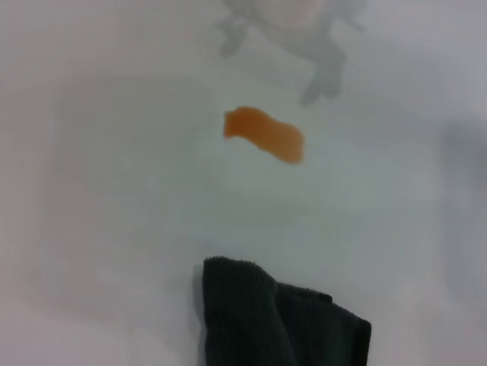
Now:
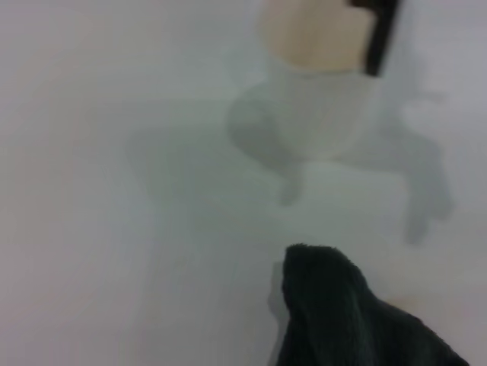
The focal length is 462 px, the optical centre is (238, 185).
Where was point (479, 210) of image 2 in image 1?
[378, 97]
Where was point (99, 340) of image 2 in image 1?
[105, 71]
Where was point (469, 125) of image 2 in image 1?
[394, 52]
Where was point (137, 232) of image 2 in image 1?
[148, 23]
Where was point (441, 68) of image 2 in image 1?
[391, 14]
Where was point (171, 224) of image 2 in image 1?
[174, 28]
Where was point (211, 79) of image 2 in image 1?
out of view
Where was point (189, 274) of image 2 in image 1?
[178, 60]
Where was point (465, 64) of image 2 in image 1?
[407, 18]
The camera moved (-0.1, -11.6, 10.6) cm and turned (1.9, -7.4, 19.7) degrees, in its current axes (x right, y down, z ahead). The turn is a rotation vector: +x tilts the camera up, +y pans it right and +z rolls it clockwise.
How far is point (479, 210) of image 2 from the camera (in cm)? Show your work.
In image 1: (378, 97)
Lens distortion: small
With the camera's turn undone = (378, 97) rotated by (-1.9, 7.4, -19.7) degrees = (406, 55)
Shift in y = 55 − 210 = -155 px
Pixels from centre = 55 − 185 = -130 px
Depth = (focal length × move down − pixels from centre × move ahead) ÷ shift = (462 × (-11.6) − (-130) × 10.6) ÷ (-155) = (-5359.2 − (-1378)) ÷ (-155) = -3981.2 ÷ (-155) = 25.7 cm
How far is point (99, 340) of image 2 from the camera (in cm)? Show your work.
In image 1: (105, 71)
Lens distortion: small
With the camera's turn undone = (105, 71) rotated by (-1.9, 7.4, -19.7) degrees = (141, 130)
Shift in y = 130 − 340 = -210 px
Pixels from centre = 130 − 185 = -55 px
Depth = (focal length × move down − pixels from centre × move ahead) ÷ shift = (462 × (-11.6) − (-55) × 10.6) ÷ (-210) = (-5359.2 − (-583)) ÷ (-210) = -4776.2 ÷ (-210) = 22.7 cm
